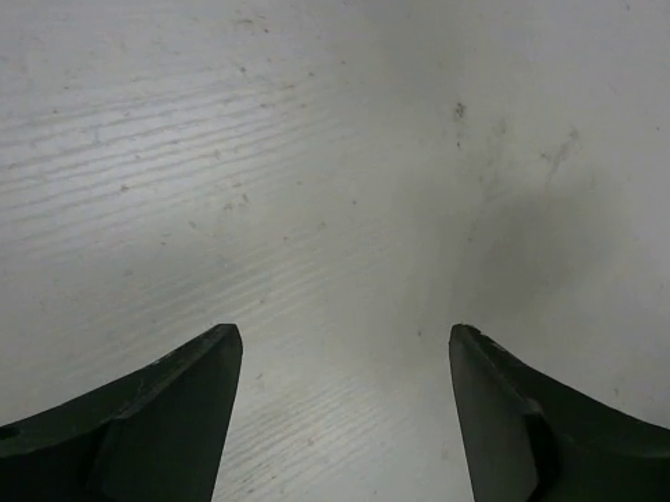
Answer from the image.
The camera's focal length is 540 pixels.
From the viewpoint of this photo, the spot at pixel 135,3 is 8 inches away.
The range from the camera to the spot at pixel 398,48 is 10 inches.
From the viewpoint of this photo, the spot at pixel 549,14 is 13 inches away.
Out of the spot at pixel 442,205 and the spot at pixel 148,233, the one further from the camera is the spot at pixel 442,205.
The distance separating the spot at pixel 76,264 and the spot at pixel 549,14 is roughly 12 inches.
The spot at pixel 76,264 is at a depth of 7 inches.
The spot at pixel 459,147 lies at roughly 11 inches from the camera.
